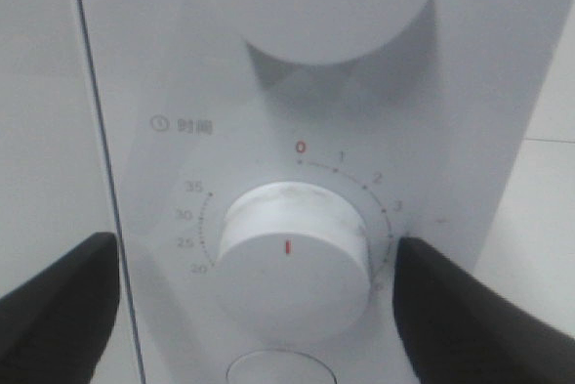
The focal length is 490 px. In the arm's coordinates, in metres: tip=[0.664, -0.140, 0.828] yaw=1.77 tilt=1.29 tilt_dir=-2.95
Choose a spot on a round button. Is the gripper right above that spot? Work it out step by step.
Round button: at (282, 376)
Where the gripper would land: (263, 270)
Error right in the picture ~ 0.009 m
Error up in the picture ~ 0.001 m
Picture right, in the arm's axes = (cos(yaw), sin(yaw)) = (cos(1.77), sin(1.77)) = (-0.198, 0.980)
Picture up, in the arm's axes = (-sin(yaw), cos(yaw)) = (-0.980, -0.198)
Move = error right * picture right + error up * picture up = 0.009 * (-0.198, 0.980) + 0.001 * (-0.980, -0.198) = (-0.003, 0.009) m
Goal = tip + move = (0.664, -0.140) + (-0.003, 0.009) = (0.661, -0.131) m
Length of the move = sqrt((-0.003)**2 + 0.009**2) = 0.009 m
Lined up (within 0.02 m)? 0.009 < 0.02, so yes
